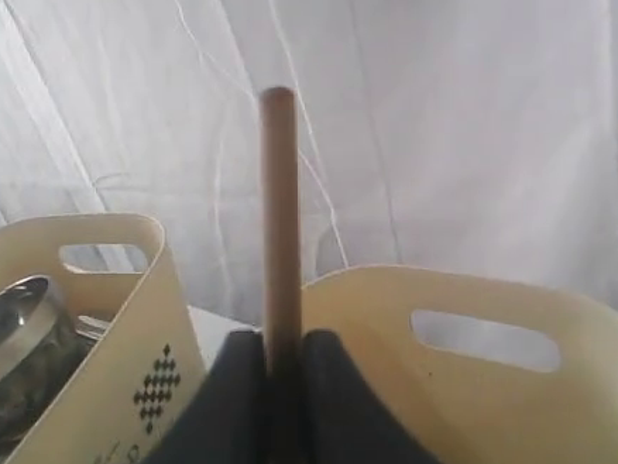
The range from the camera to the surface at (459, 33) is 39.7 cm.
The distance between the lens and the surface at (556, 394) is 34.6 cm.
The surface at (350, 329) has a depth from the camera of 38.9 cm.
Looking at the surface at (234, 325) and the surface at (30, 151), what sits nearer the lens is the surface at (234, 325).
The surface at (222, 251) is at a depth of 65.8 cm.
Measured from the camera, the surface at (567, 398) is 34.2 cm away.
